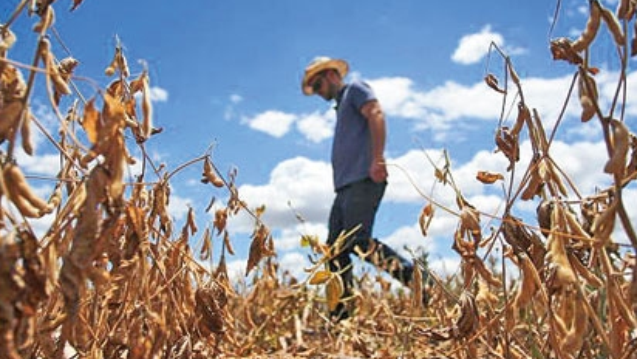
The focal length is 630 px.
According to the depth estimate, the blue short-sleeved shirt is 4.28 metres from the camera.
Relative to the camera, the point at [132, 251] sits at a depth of 1.62 metres.
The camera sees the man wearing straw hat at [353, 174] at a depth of 4.15 metres.
